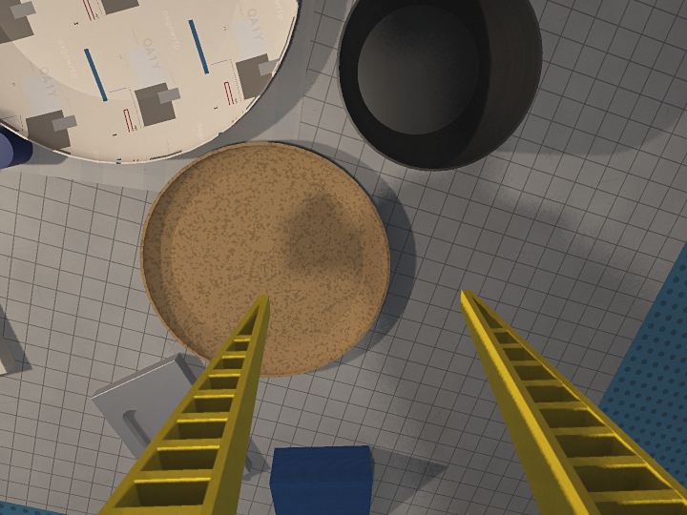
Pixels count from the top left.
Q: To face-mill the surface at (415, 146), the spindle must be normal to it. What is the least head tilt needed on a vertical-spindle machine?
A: 72 deg
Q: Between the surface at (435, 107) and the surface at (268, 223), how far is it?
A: 16 cm
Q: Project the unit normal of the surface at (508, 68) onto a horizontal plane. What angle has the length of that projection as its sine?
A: 77 deg
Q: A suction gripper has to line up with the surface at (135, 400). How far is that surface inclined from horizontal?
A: 0 deg
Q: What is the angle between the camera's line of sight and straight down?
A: 18 deg
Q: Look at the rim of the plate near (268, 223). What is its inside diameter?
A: 20 cm
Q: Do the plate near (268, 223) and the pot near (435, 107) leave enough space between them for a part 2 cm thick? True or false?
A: true
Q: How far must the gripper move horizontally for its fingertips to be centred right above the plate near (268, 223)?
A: 10 cm
